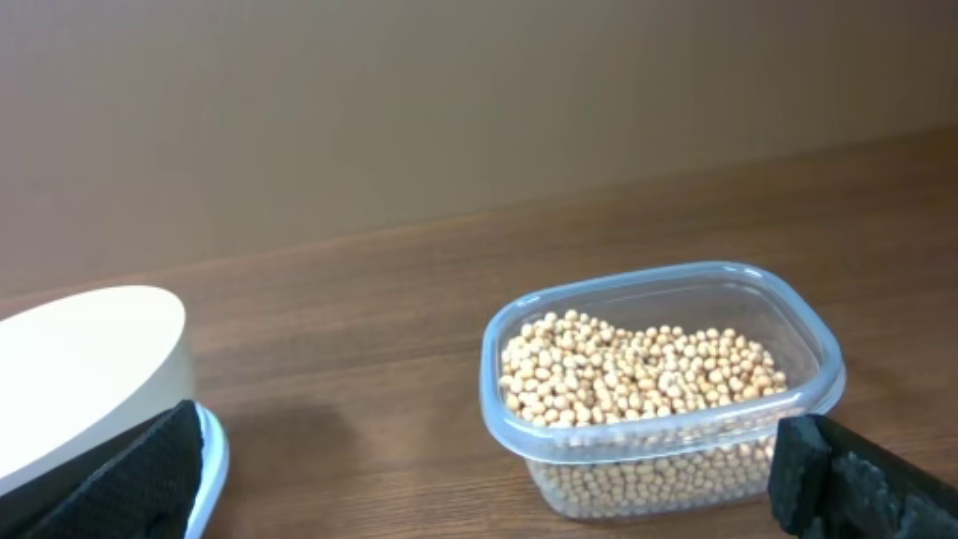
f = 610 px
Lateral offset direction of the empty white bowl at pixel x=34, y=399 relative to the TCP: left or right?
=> left
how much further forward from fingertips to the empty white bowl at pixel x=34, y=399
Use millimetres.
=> 213 millimetres
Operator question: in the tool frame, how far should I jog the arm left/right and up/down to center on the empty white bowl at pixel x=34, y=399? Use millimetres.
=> left by 281 millimetres, down by 180 millimetres
